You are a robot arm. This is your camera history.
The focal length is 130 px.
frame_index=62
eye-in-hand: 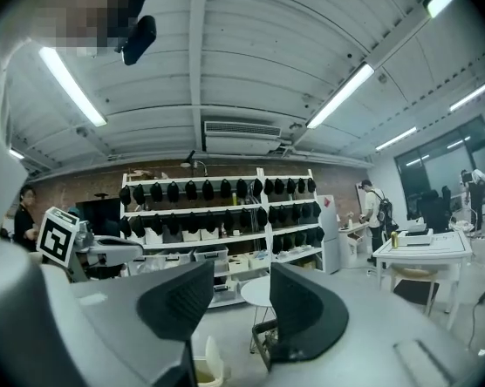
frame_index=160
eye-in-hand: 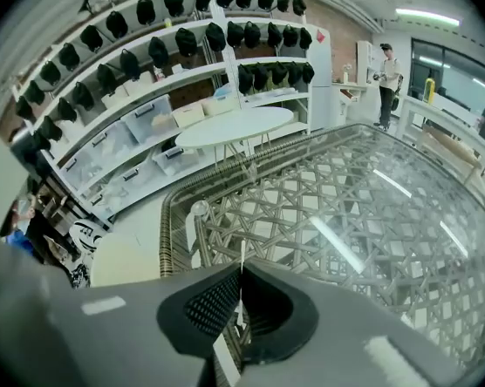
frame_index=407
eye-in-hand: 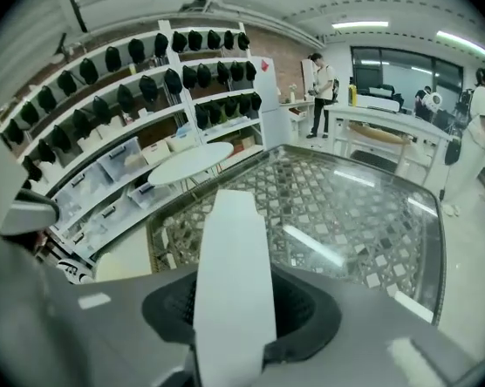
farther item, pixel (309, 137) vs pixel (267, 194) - Pixel (309, 137)
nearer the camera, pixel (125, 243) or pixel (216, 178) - Pixel (216, 178)
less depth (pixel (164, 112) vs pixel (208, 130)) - Pixel (164, 112)
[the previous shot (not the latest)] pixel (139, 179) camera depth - 1.14 metres
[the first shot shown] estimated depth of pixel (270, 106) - 1.80 metres
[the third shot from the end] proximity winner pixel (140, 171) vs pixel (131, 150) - Pixel (140, 171)
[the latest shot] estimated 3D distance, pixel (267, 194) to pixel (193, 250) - 0.22 metres
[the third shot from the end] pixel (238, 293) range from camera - 1.43 metres
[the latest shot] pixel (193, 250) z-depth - 0.25 metres
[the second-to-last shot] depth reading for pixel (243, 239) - 0.16 metres
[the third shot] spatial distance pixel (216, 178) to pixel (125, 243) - 1.59 metres
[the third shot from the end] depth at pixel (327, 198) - 2.19 metres
